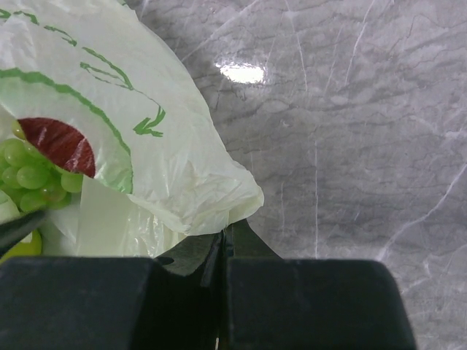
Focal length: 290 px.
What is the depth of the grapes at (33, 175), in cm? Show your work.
Real size ≈ 1.8 cm
Edges: (33, 165), (33, 189)
Apparent size = 189 − 165 = 24 px
Depth = focal length × real size / apparent size = 290 × 1.8 / 24 = 21.8 cm
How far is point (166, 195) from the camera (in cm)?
11.5
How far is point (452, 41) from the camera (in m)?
0.154
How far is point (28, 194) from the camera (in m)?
0.218
